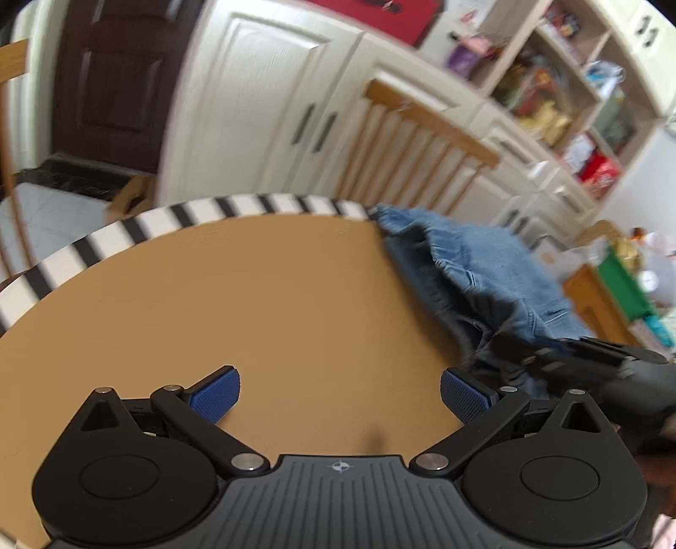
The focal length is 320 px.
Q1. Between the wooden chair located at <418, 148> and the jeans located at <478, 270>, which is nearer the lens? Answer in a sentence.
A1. Of the wooden chair located at <418, 148> and the jeans located at <478, 270>, the one nearer the lens is the jeans.

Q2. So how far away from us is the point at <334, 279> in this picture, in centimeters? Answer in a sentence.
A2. In this image, the depth of the point at <334, 279> is roughly 26.7 centimeters.

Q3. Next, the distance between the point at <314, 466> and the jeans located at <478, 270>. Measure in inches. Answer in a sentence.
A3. The direct distance between the point at <314, 466> and the jeans located at <478, 270> works out to 10.7 inches.

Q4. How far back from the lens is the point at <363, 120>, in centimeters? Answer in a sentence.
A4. Relative to the camera, the point at <363, 120> sits at a depth of 76.8 centimeters.

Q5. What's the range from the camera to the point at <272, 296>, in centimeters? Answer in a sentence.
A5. From the viewpoint of this photo, the point at <272, 296> is 22.4 centimeters away.

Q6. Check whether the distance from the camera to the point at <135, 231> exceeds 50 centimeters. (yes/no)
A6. no

